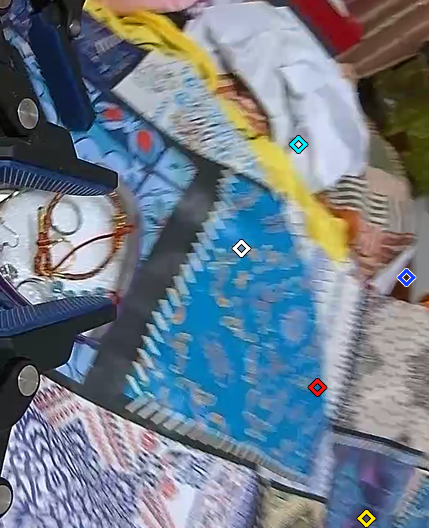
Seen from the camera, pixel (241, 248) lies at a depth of 0.323 m.
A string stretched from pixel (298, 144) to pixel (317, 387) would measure 0.487 m.
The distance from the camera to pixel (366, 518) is 0.486 m.
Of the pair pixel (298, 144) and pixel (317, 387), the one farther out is pixel (298, 144).
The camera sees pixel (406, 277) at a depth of 0.940 m.
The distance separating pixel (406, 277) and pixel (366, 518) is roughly 0.628 m.
